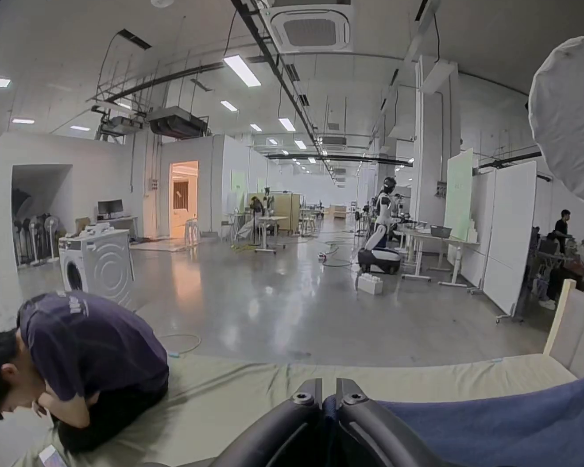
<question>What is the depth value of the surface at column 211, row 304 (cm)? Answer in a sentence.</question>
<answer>The surface at column 211, row 304 lies at roughly 264 centimeters from the camera.</answer>
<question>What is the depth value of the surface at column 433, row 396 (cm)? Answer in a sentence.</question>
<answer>The surface at column 433, row 396 lies at roughly 62 centimeters from the camera.</answer>
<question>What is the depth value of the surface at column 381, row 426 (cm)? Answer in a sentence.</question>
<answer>The surface at column 381, row 426 lies at roughly 6 centimeters from the camera.</answer>
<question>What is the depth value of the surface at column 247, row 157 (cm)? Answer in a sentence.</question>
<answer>The surface at column 247, row 157 lies at roughly 751 centimeters from the camera.</answer>
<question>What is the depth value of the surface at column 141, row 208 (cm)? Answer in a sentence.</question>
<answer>The surface at column 141, row 208 lies at roughly 637 centimeters from the camera.</answer>
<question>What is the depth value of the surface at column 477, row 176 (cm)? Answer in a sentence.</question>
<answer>The surface at column 477, row 176 lies at roughly 318 centimeters from the camera.</answer>
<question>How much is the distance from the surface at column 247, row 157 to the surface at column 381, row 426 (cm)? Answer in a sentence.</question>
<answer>The straight-line distance between the surface at column 247, row 157 and the surface at column 381, row 426 is 795 centimeters.</answer>
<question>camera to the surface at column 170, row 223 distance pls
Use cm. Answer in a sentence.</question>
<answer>The depth at the surface at column 170, row 223 is 692 centimeters.</answer>
